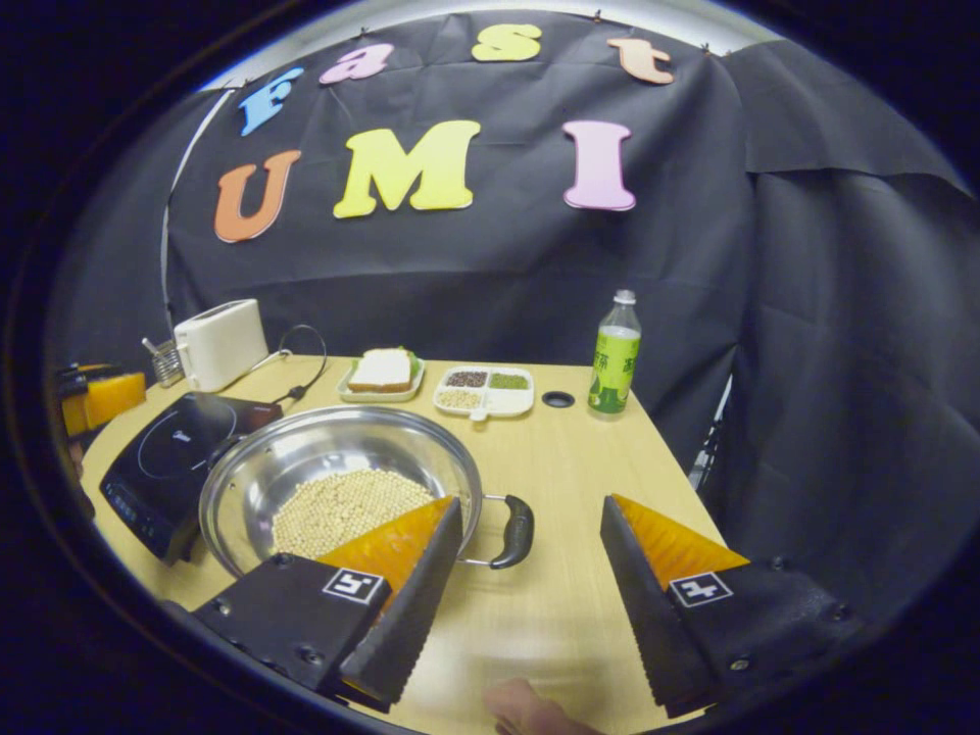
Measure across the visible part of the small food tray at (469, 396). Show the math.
True size ~ 16.8 cm
Edge pixels: (434, 393), (534, 393)
Size in pixels = 534 - 434 = 100 px
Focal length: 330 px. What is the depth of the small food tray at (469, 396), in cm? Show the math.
Depth = focal length * true size / size in pixels = 330 * 16.8 / 100 = 55.4 cm
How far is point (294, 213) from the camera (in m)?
0.59
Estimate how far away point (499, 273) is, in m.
0.74
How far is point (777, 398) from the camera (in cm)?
61.3
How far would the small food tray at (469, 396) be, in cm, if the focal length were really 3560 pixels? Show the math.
Depth = focal length * true size / size in pixels = 3560 * 16.8 / 100 = 598.1 cm
